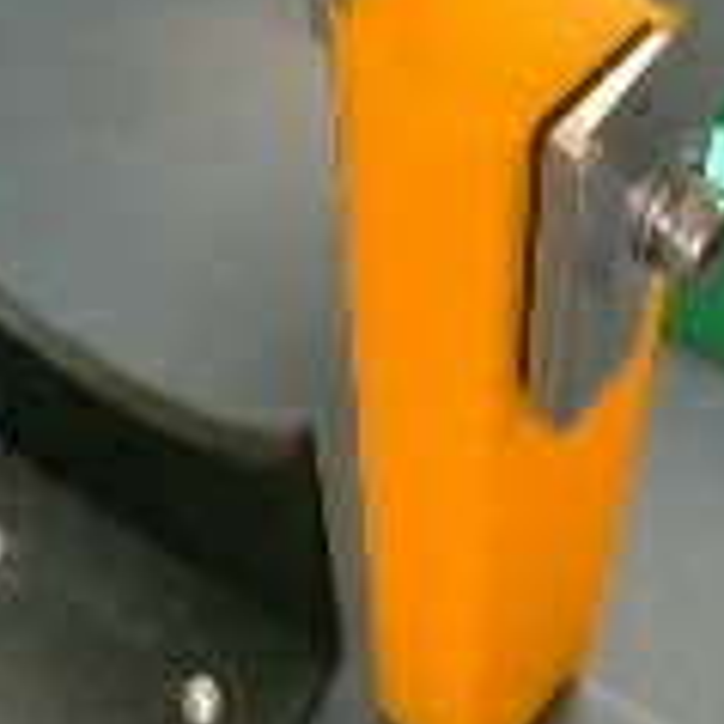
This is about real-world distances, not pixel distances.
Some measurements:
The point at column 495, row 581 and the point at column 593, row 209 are 3.1 in apart.
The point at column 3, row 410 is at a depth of 11.0 in.
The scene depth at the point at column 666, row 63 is 4.5 in.
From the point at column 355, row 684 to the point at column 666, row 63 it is 6.7 in.
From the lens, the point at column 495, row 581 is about 7.4 in away.
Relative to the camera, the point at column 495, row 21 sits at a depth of 5.3 in.
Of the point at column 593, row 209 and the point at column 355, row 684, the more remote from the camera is the point at column 355, row 684.
